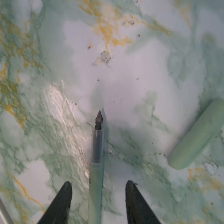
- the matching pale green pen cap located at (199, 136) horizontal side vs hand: Right.
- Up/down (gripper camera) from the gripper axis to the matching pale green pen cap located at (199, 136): Up.
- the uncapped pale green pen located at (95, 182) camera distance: 11 centimetres.
